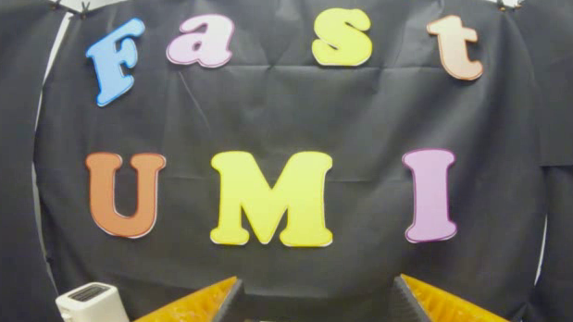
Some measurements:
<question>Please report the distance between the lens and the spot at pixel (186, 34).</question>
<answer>0.926 metres</answer>
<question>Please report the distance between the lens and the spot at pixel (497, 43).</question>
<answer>0.764 metres</answer>
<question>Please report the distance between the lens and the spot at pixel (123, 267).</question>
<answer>0.819 metres</answer>
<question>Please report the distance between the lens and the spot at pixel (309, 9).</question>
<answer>0.890 metres</answer>
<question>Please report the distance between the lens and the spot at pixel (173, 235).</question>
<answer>0.836 metres</answer>
